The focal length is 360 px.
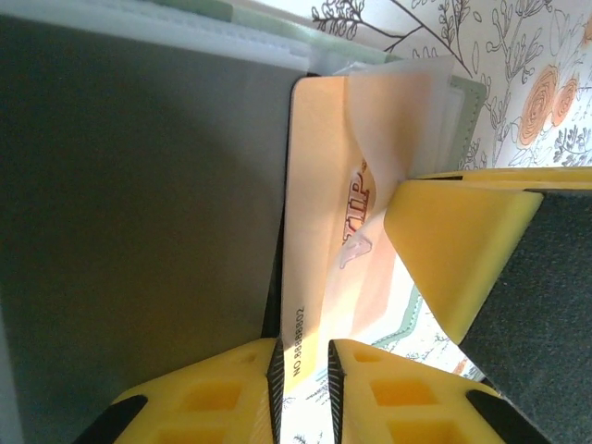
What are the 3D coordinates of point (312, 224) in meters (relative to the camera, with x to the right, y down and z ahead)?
(0.003, 0.000, 0.090)

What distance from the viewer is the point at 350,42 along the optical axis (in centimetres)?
8.3

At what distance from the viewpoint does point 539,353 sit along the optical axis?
0.069 metres

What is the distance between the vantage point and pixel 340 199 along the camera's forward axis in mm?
93

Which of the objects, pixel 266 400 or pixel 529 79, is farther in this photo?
pixel 529 79

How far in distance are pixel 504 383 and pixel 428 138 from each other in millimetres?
72

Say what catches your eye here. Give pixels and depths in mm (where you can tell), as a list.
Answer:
- peach credit card [314,184]: 85 mm
- clear sleeve [399,120]

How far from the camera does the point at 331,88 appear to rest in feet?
0.259

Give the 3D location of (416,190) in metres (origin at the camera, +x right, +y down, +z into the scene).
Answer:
(0.031, -0.009, 0.095)

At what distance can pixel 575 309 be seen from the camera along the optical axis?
0.065m

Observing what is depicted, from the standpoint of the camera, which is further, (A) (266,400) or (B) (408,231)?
(B) (408,231)

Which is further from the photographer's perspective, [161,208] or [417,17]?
[417,17]

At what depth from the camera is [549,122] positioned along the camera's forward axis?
19.8 centimetres

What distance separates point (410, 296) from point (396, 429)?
10.2 cm

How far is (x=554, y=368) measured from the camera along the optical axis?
0.224ft

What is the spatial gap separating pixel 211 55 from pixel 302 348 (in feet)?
0.271

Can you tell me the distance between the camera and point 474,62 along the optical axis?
122mm
